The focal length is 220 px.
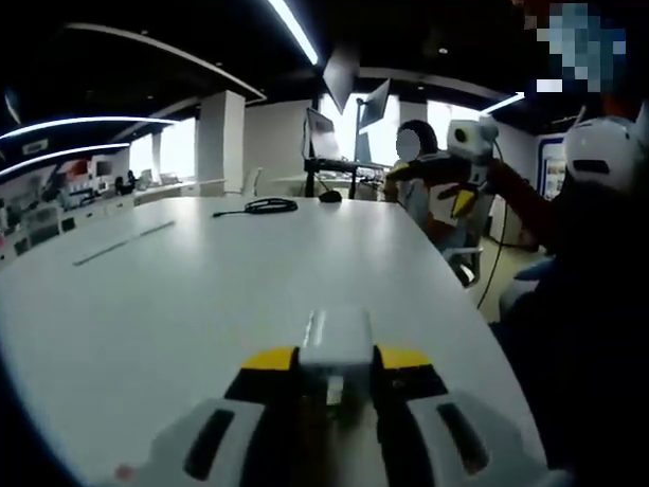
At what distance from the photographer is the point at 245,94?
3.98 m

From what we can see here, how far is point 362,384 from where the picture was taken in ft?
0.29

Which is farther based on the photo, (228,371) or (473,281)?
(473,281)

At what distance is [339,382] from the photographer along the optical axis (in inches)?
3.33

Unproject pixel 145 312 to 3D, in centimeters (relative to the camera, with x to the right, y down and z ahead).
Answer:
(-16.4, 6.2, 14.8)

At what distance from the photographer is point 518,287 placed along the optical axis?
357 millimetres

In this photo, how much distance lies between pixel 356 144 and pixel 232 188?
345.7 cm

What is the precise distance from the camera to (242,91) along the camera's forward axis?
149.62 inches

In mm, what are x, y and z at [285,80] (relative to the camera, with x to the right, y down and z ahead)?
(-831, -3331, 3663)

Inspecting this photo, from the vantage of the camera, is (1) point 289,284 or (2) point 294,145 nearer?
(1) point 289,284

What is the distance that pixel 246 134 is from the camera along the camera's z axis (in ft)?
15.82

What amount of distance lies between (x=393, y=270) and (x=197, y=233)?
0.35 m

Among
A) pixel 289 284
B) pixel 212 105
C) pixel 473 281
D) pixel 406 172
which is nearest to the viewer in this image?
pixel 289 284

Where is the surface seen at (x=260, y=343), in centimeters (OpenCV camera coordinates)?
(-4.4, 6.8, 13.8)

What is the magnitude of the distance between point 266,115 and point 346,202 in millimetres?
5091

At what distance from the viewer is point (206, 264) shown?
255 millimetres

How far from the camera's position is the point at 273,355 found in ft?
0.31

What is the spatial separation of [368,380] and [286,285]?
0.469ft

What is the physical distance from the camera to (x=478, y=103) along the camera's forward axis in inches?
130.92

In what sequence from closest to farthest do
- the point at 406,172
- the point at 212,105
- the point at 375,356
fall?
the point at 375,356 < the point at 406,172 < the point at 212,105

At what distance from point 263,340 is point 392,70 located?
445.1 centimetres

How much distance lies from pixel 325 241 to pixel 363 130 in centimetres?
164.8

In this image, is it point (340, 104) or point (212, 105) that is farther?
point (212, 105)
